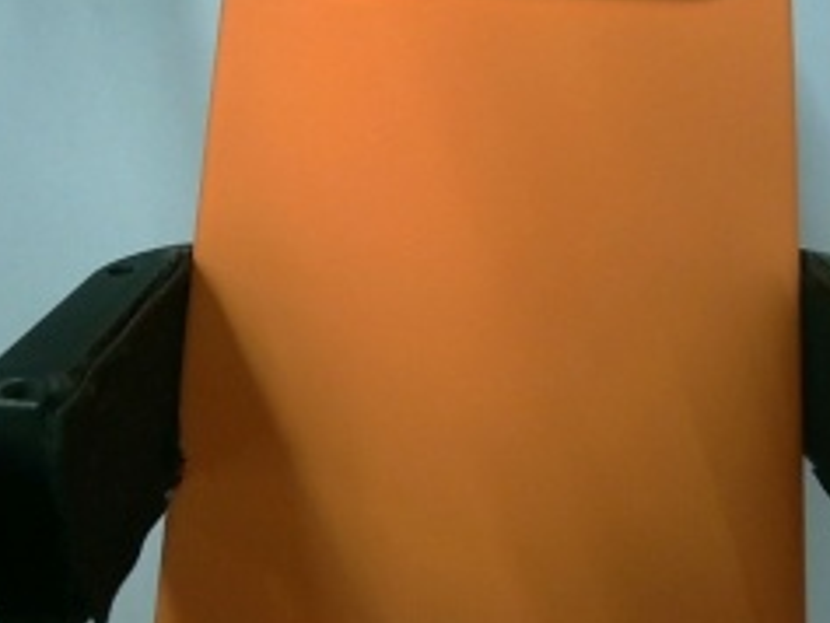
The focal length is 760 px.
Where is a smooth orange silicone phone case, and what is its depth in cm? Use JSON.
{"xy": [492, 393], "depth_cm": 7.9}
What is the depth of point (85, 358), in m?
0.063
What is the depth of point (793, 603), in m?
0.077
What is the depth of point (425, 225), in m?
0.082
